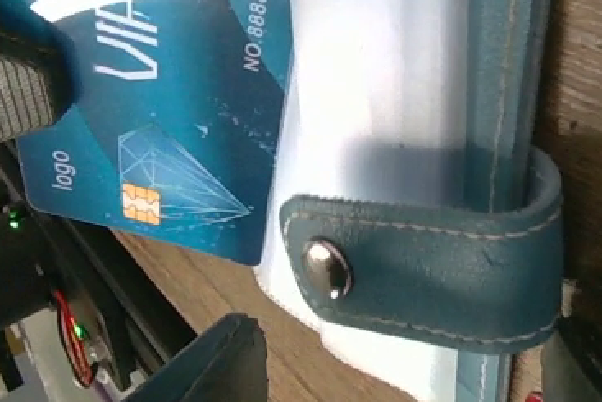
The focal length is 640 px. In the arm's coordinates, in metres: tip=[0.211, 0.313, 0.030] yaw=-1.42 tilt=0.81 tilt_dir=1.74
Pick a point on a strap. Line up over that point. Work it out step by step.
Strap: at (458, 278)
Going straight down, the gripper lands at: (405, 352)
Error right in the picture ≈ 0.009 m
Error up in the picture ≈ 0.019 m
Picture right, in the arm's axes = (cos(yaw), sin(yaw)) = (cos(-1.42), sin(-1.42)) = (0.150, -0.989)
Picture up, in the arm's axes = (-sin(yaw), cos(yaw)) = (0.989, 0.150)
Move = error right * picture right + error up * picture up = 0.009 * (0.150, -0.989) + 0.019 * (0.989, 0.150) = (0.020, -0.006) m
Goal = tip + move = (0.211, 0.313) + (0.020, -0.006) = (0.231, 0.307) m
Length of the move = sqrt(0.020^2 + (-0.006)^2) = 0.021 m
Lined up before the move (within 0.02 m)? 0.021 >= 0.02, so no
